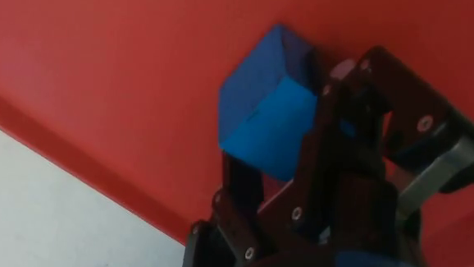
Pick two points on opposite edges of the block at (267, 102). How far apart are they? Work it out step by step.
Real span ~ 6.8 cm
Opposite edges: (245, 162), (294, 33)
Span in the image = sqrt((294 - 245)**2 + (162 - 33)**2) = 138 px
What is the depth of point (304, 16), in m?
0.25
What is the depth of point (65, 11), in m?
0.26
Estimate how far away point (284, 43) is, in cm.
23.0
